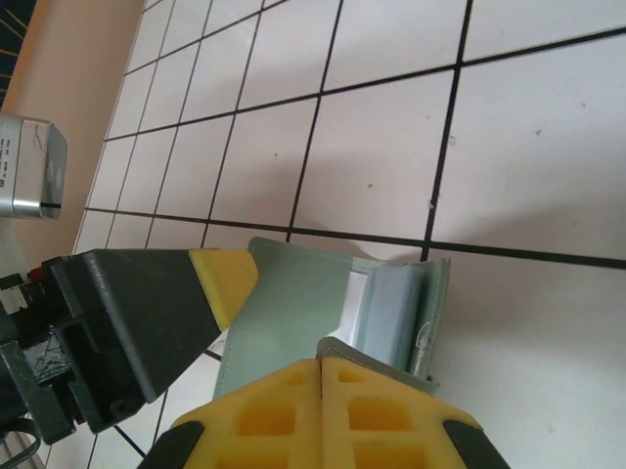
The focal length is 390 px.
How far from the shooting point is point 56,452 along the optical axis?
1.386ft

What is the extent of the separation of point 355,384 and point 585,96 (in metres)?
0.17

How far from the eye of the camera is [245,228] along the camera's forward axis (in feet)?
0.97

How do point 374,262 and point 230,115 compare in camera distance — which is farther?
point 230,115

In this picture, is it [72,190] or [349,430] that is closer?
[349,430]

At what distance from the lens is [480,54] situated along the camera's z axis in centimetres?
20.2

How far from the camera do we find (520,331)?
16.2cm

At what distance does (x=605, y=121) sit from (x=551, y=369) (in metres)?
0.10

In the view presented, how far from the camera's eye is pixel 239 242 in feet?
0.97

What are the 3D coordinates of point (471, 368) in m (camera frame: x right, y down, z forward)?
(0.071, 0.058, 0.171)

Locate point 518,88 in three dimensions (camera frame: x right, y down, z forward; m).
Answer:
(0.100, -0.073, 0.185)

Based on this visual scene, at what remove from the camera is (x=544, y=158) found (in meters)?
0.17

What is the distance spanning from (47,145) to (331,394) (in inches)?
6.33

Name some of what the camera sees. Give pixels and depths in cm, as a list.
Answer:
- silver box (29, 166): 15.7 cm
- card holder (294, 313): 24.3 cm

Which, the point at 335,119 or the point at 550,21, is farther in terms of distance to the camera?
the point at 335,119

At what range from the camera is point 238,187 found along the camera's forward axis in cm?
31.3

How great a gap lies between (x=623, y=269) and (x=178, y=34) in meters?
0.49

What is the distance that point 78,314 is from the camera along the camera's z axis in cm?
13.5
